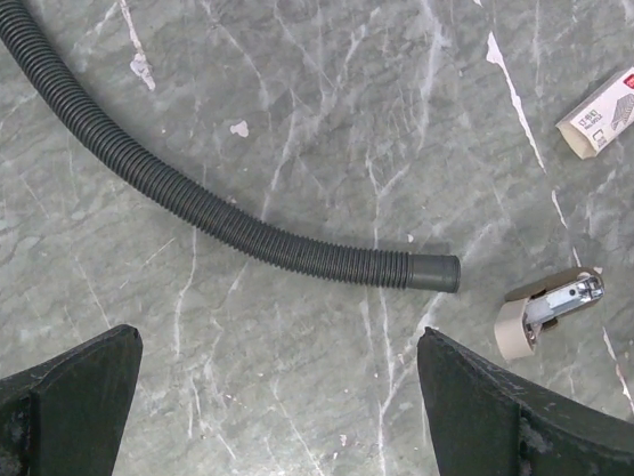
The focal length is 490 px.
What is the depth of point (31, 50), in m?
0.313
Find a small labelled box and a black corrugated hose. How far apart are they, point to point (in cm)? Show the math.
Small labelled box: at (611, 109), depth ≈ 30.8 cm
Black corrugated hose: at (383, 268), depth ≈ 31.1 cm
Gap across the image ≈ 17.6 cm
Depth gap = 31.1 - 30.8 = 0.3 cm
Straight-line distance = √(gap across the image² + depth gap²) = √(17.6² + 0.3²) = 17.6 cm
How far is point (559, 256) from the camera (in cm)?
33.3
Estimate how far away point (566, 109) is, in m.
0.329
